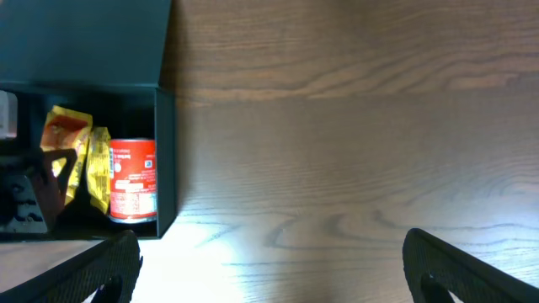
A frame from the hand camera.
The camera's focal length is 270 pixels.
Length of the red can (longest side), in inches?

3.9

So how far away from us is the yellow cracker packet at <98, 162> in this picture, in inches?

13.5

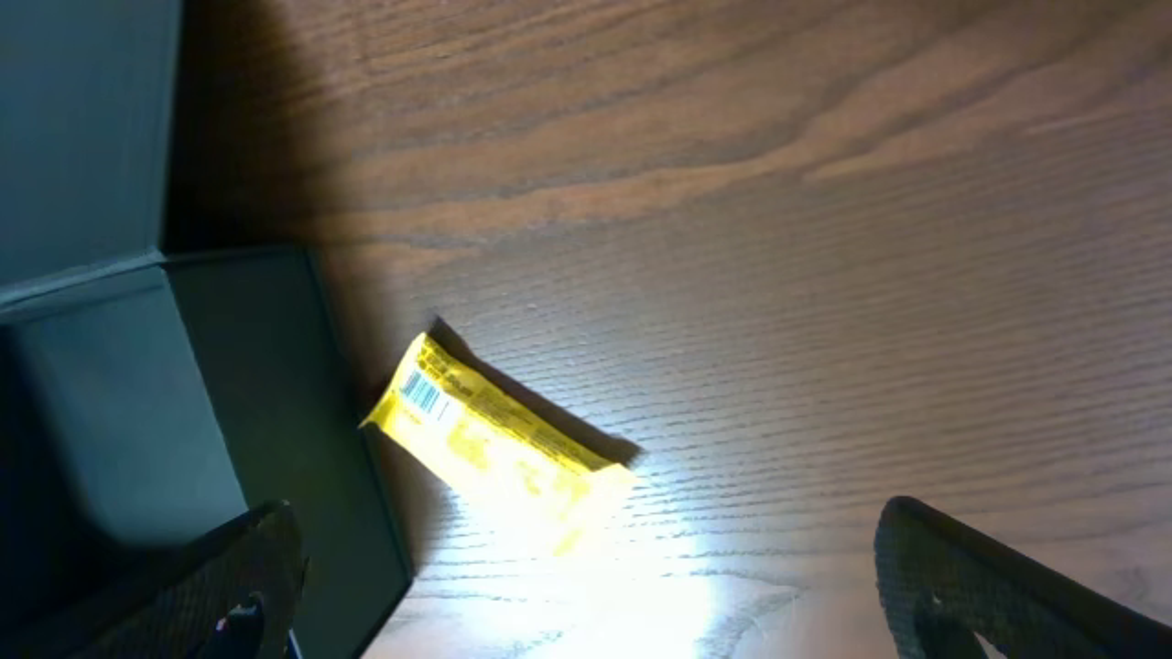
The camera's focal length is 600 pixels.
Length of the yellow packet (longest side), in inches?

4.5

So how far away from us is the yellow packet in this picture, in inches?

10.3

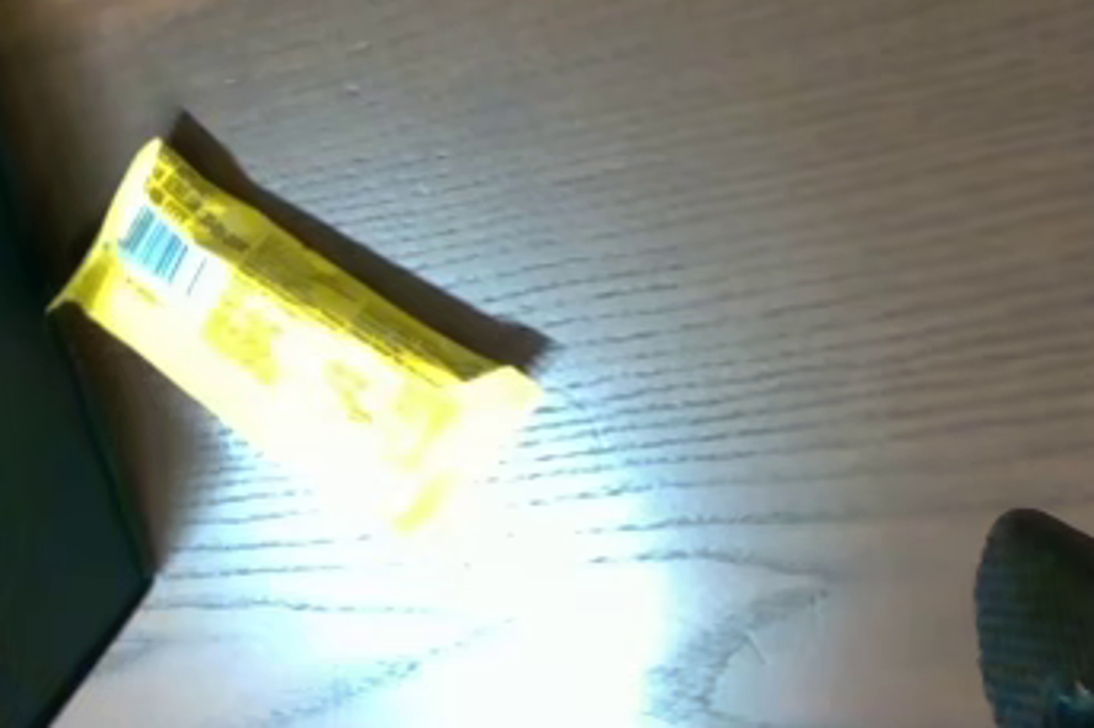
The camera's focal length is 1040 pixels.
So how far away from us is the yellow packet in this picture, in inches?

10.1

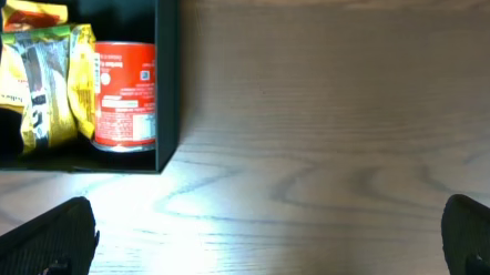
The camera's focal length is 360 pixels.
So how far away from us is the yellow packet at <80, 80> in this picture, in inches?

13.8

